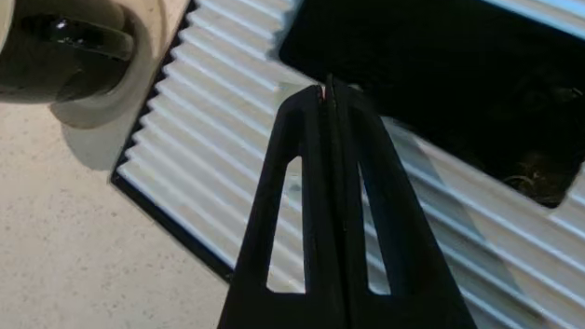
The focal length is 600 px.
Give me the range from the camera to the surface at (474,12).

12 centimeters

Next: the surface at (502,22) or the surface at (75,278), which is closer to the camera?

The surface at (502,22)

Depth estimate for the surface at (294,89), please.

14 centimeters

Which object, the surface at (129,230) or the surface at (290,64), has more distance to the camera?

The surface at (129,230)

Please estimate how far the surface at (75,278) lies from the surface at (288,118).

33 centimeters

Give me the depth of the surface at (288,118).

11 centimeters

